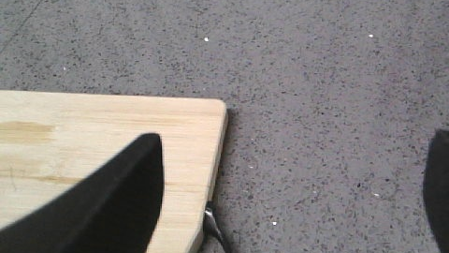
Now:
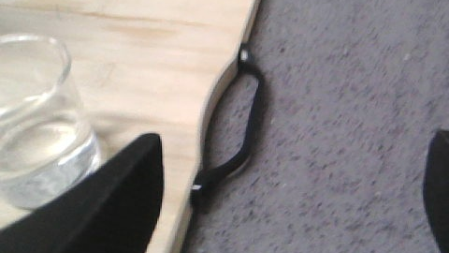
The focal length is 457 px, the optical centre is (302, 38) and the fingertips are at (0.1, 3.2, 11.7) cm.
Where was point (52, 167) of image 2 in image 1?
out of view
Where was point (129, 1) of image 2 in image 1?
[88, 154]
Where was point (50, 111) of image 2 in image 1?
out of view
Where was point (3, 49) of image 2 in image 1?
out of view
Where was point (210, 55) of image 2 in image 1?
[173, 229]
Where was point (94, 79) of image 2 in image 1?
out of view
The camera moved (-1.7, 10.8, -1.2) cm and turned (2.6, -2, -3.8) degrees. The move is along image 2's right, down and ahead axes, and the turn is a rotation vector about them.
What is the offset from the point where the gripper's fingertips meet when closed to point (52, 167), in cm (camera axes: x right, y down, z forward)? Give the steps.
Match in image 1: out of view, so can't triangulate
Depth by eye ≈ 19.0 cm
Right of the camera = (x - centre x) × depth / focal length = (52 - 302) × 19.0 / 457 = -10.4 cm
Down from the camera = (y - centre y) × depth / focal length = (167 - 38) × 19.0 / 457 = 5.4 cm
Offset = (right, down, depth) - fingertips = (-10.4, 5.4, 19.0) - (0.1, 3.2, 11.7) = (-10.5, 2.2, 7.3) cm
Between the fingers? no
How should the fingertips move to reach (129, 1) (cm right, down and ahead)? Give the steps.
Match in image 1: (88, 154)
Lens distortion: small
With the camera's turn undone = (88, 154) rotated by (-2.6, 2, 3.8) degrees = (97, 160)
Shift in y = 160 - 1 = 159 px
Pixels from centre = 160 - 38 = 122 px
Depth = (focal length × move down - pixels from centre × move ahead) / shift = (457 × 10.8 - 122 × (-1.2)) / 159 = (4935.6 - (-146.4)) / 159 = 5082 / 159 = 32.0 cm
Right of the camera = (x - centre x) × depth / focal length = (129 - 302) × 32.0 / 457 = -12.1 cm
Down from the camera = (y - centre y) × depth / focal length = (1 - 38) × 32.0 / 457 = -2.6 cm
Offset = (right, down, depth) - fingertips = (-12.1, -2.6, 32.0) - (0.1, 3.2, 11.7) = (-12.2, -5.8, 20.3) cm
Between the fingers? no
